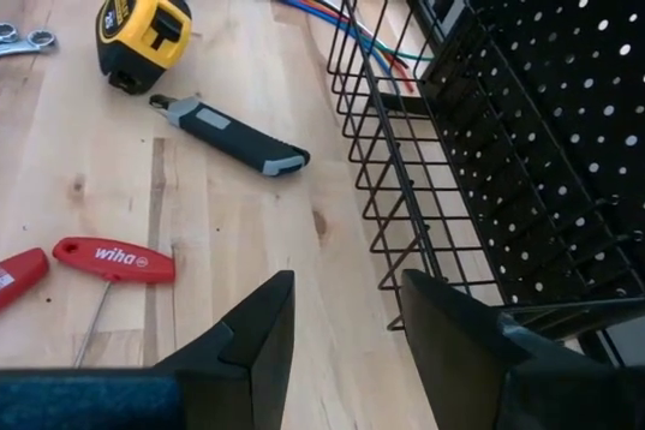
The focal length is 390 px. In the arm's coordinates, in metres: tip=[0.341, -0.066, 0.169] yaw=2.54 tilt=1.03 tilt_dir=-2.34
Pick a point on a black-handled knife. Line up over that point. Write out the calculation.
Black-handled knife: pixel (269, 155)
Where the gripper would land: (255, 409)
Offset right in the picture ≈ -0.009 m (as if seen from straight overhead; perspective puts the point's pixel right of the landing spot)
Offset up in the picture ≈ 0.190 m
Picture right, in the arm's axes = (cos(yaw), sin(yaw)) = (cos(2.54), sin(2.54)) = (-0.824, 0.566)
Picture up, in the arm's axes = (-sin(yaw), cos(yaw)) = (-0.566, -0.824)
Move = offset right * picture right + offset up * picture up = -0.009 * (-0.824, 0.566) + 0.190 * (-0.566, -0.824) = (-0.100, -0.162) m
Goal = tip + move = (0.341, -0.066) + (-0.100, -0.162) = (0.241, -0.228) m
Distance to move = sqrt((-0.100)^2 + (-0.162)^2) = 0.190 m
Lined up already (within 0.02 m)? 0.190 >= 0.02, so no
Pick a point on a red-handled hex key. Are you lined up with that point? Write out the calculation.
Red-handled hex key: pixel (112, 258)
Where the gripper would land: (255, 409)
Offset right in the picture ≈ -0.105 m
Offset up in the picture ≈ 0.081 m
Picture right, in the arm's axes = (cos(yaw), sin(yaw)) = (cos(2.54), sin(2.54)) = (-0.824, 0.566)
Picture up, in the arm's axes = (-sin(yaw), cos(yaw)) = (-0.566, -0.824)
Move = offset right * picture right + offset up * picture up = -0.105 * (-0.824, 0.566) + 0.081 * (-0.566, -0.824) = (0.041, -0.126) m
Goal = tip + move = (0.341, -0.066) + (0.041, -0.126) = (0.382, -0.192) m
Distance to move = sqrt(0.041^2 + (-0.126)^2) = 0.133 m
Lined up (within 0.02 m)? 0.133 >= 0.02, so no
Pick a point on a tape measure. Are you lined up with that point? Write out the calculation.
Tape measure: pixel (144, 25)
Where the gripper would land: (255, 409)
Offset right in the picture ≈ -0.123 m
Offset up in the picture ≈ 0.255 m
Picture right, in the arm's axes = (cos(yaw), sin(yaw)) = (cos(2.54), sin(2.54)) = (-0.824, 0.566)
Picture up, in the arm's axes = (-sin(yaw), cos(yaw)) = (-0.566, -0.824)
Move = offset right * picture right + offset up * picture up = -0.123 * (-0.824, 0.566) + 0.255 * (-0.566, -0.824) = (-0.043, -0.280) m
Goal = tip + move = (0.341, -0.066) + (-0.043, -0.280) = (0.298, -0.346) m
Distance to move = sqrt((-0.043)^2 + (-0.280)^2) = 0.283 m
Lined up (within 0.02 m)? 0.283 >= 0.02, so no
